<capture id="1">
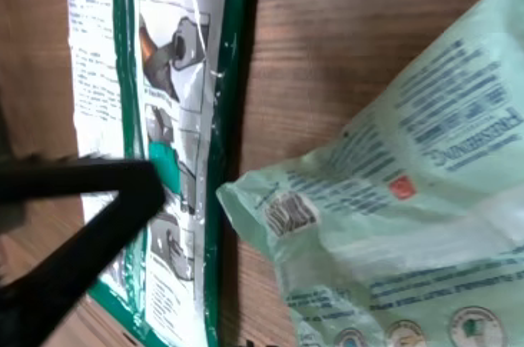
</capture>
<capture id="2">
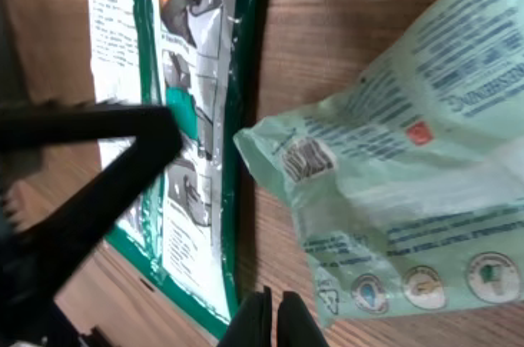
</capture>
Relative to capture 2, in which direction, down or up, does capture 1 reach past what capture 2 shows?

up

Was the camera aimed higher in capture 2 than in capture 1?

no

